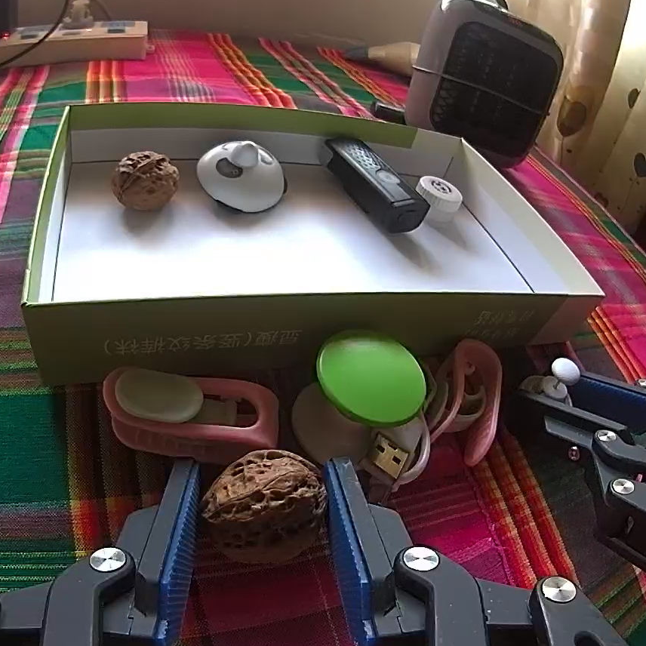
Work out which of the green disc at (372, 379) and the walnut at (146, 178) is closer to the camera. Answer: the green disc
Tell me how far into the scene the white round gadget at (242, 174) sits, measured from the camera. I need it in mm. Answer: 204 mm
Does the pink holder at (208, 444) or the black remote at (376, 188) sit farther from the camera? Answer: the black remote
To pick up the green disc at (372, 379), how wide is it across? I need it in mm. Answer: 33 mm
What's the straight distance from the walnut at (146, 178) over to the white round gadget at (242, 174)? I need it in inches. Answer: 1.8 in
